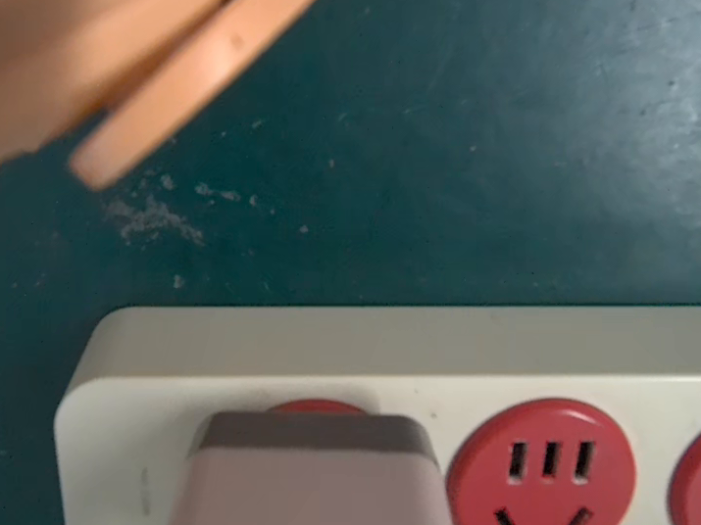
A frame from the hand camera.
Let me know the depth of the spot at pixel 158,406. It's about 11.5 cm away.
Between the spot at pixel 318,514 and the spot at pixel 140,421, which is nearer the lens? The spot at pixel 318,514, it seems.
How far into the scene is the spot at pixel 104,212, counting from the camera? Its depth is about 13.1 cm.
